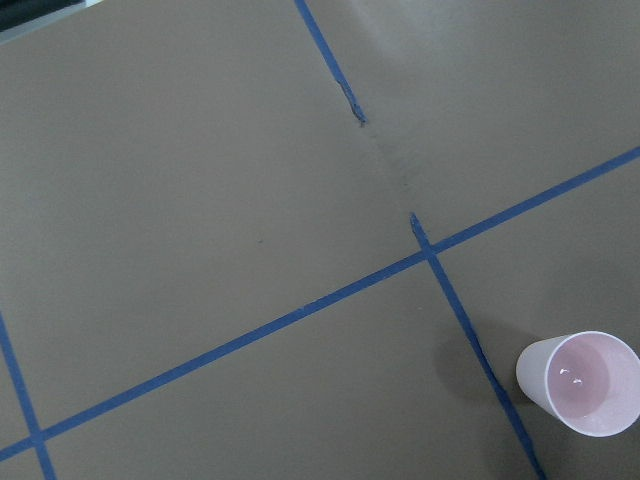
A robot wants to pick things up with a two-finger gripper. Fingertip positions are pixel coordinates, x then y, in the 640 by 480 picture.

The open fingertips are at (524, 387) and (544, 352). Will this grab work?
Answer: No

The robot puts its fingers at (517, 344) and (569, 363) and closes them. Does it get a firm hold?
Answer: Yes

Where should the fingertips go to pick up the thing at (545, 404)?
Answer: [[540, 426], [553, 320]]

